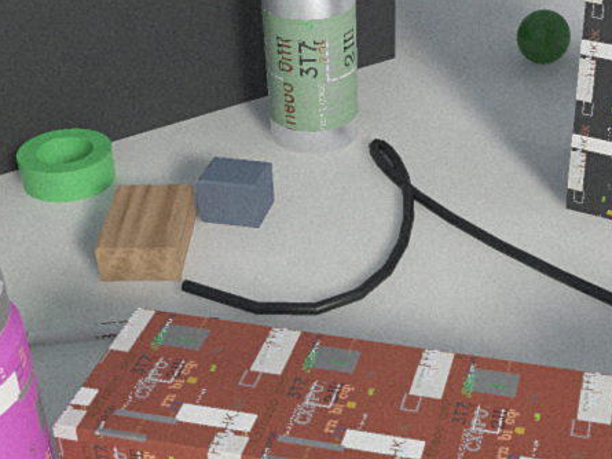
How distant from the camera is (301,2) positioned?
0.63 m

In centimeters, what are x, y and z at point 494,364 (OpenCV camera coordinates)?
(6.7, 4.9, 39.5)

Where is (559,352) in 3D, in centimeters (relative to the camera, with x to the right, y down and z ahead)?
(11.7, 5.7, 50.8)

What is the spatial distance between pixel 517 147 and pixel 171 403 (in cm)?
35.4

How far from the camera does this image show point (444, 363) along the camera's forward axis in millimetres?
397

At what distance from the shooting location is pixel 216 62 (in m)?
0.72

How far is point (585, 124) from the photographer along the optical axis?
1.904 ft

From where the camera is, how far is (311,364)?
40.0 centimetres

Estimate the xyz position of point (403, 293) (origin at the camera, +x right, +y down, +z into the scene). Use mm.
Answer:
(49, 32, 554)

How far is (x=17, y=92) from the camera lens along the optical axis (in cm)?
65.5

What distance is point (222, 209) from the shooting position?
0.61 metres

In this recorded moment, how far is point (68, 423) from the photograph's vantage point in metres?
0.38

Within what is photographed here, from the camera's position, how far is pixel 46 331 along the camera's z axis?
53.0 centimetres
